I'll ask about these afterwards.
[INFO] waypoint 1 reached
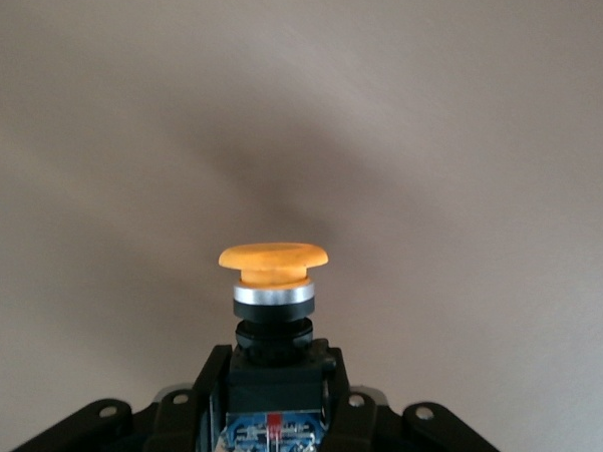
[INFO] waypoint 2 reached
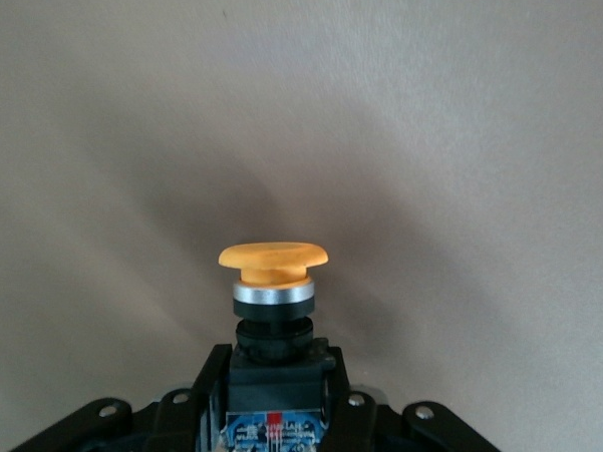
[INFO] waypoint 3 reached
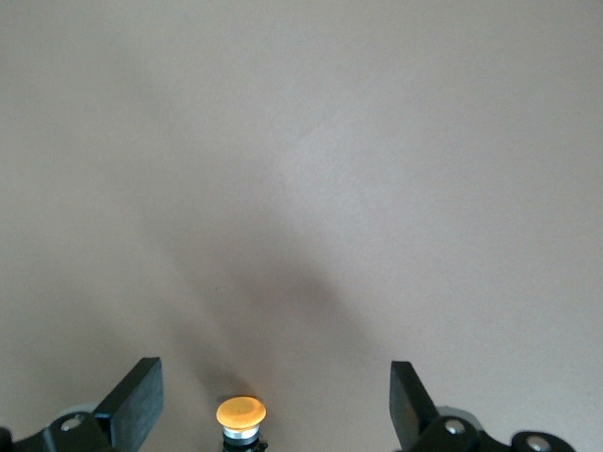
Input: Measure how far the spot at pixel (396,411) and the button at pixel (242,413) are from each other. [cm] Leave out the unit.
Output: 19.7
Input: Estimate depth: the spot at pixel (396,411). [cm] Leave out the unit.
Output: 13.8
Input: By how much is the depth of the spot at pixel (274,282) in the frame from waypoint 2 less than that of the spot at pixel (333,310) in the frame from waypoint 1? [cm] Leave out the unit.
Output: 18.9
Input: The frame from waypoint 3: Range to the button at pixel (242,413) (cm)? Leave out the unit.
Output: 29.9
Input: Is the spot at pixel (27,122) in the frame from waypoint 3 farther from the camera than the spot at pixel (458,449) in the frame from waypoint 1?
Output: yes
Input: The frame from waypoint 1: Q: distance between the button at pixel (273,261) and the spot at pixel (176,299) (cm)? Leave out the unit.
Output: 21.5
